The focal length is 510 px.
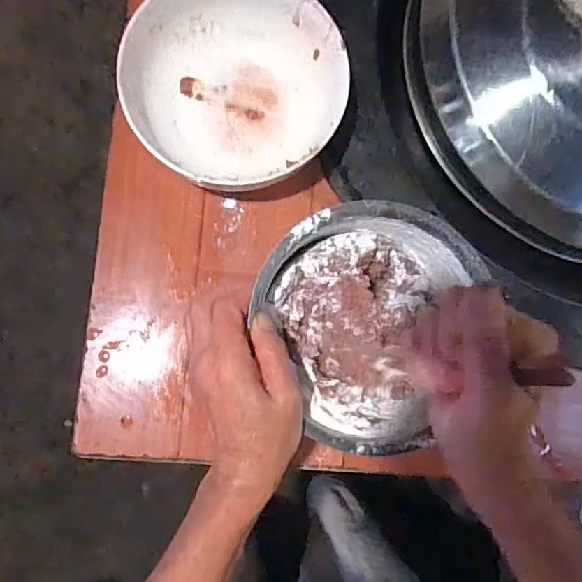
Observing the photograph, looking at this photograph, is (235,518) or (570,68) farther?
(570,68)

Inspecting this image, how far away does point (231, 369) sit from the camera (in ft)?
1.040

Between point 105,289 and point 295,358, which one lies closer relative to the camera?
point 295,358

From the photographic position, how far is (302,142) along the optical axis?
484mm

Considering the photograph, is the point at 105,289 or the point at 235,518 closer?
the point at 235,518

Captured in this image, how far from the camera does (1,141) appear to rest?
4.036 ft

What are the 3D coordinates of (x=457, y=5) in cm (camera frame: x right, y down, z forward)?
(15.5, -26.5, 48.5)

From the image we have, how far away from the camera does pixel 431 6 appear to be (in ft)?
1.638

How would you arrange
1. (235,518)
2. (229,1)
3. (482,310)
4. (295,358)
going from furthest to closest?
(229,1) > (295,358) > (235,518) > (482,310)

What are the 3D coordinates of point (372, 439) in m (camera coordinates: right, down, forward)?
(0.056, 0.104, 0.359)

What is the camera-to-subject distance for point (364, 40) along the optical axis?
0.488 m

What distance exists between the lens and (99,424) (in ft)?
1.487

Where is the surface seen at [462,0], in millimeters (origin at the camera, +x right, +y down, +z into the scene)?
(158, -270, 484)

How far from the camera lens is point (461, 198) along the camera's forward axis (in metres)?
0.534

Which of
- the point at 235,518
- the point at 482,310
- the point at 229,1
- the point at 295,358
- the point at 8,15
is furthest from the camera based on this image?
the point at 8,15

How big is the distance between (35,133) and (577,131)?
1.183 meters

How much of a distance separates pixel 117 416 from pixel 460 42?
1.535ft

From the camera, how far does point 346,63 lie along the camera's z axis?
430 millimetres

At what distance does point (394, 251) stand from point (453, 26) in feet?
0.754

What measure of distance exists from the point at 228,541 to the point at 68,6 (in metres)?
1.377

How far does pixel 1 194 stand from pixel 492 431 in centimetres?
129.0

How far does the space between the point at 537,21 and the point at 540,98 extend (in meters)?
0.068

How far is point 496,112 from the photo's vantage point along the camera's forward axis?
487 millimetres
